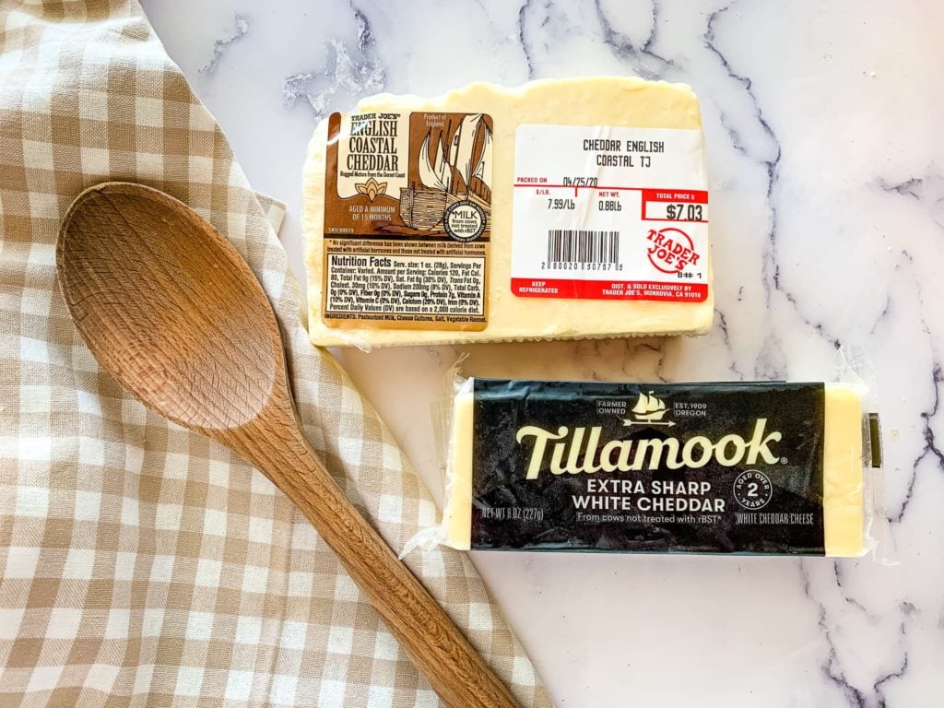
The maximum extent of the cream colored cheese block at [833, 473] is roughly 12.7 centimeters.
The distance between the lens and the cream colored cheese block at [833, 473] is 37.8 centimeters.
